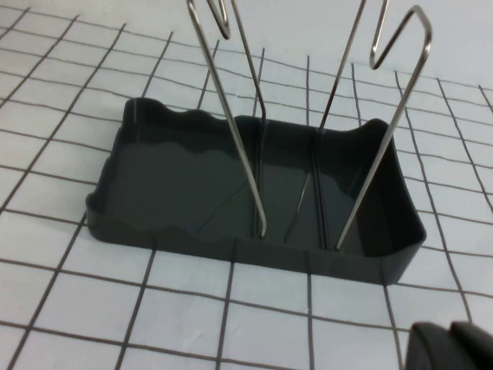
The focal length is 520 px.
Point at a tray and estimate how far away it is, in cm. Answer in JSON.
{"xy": [220, 243], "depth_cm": 32.3}
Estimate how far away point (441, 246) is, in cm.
39.3
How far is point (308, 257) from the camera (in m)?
0.331
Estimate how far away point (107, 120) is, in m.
0.429
